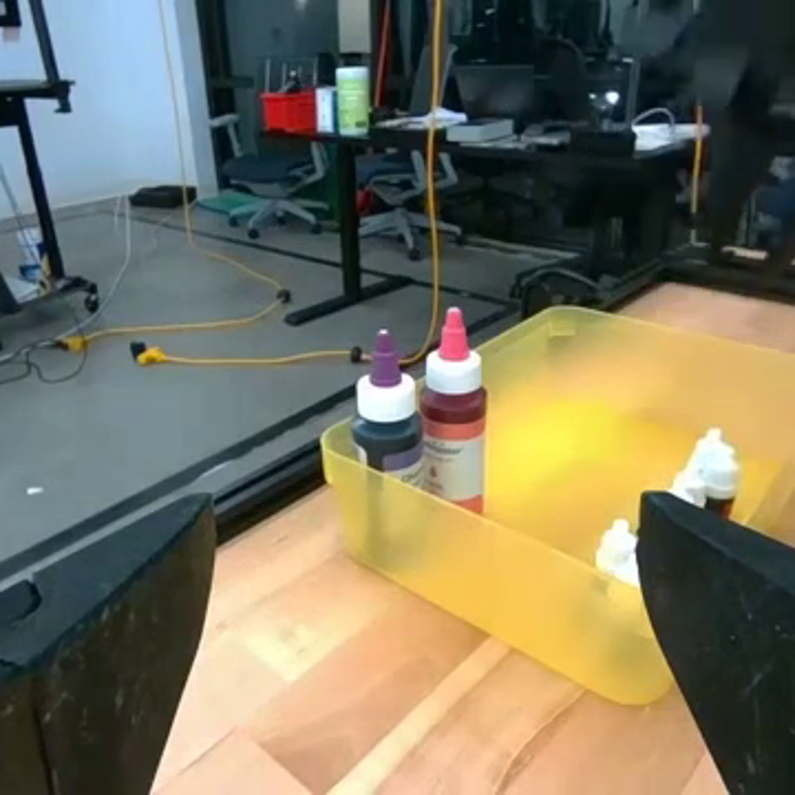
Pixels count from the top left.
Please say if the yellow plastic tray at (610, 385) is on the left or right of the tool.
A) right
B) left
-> A
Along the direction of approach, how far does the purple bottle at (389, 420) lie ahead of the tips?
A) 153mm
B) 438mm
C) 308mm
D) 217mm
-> D
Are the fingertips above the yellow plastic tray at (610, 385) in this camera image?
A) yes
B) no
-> B
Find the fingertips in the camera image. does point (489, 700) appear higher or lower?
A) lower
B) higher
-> A
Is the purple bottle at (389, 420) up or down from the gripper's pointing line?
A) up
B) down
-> B
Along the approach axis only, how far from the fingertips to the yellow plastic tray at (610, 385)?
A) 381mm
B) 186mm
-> A
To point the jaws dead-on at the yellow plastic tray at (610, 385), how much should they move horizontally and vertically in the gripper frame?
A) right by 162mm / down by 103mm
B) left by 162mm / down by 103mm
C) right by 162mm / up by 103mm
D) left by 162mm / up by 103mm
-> A
